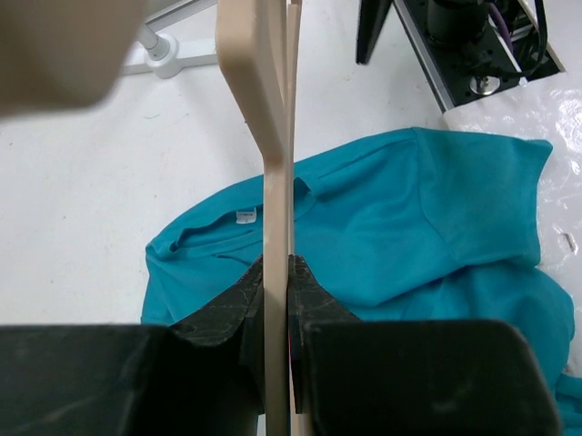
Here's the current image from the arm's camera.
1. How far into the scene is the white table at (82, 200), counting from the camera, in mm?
511 millimetres
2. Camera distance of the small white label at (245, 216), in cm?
42.8 centimetres
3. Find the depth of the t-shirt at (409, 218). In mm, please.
357 millimetres
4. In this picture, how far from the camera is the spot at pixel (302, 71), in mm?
467 millimetres
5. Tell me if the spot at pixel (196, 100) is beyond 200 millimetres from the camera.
Yes
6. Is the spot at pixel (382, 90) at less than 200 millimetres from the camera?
No
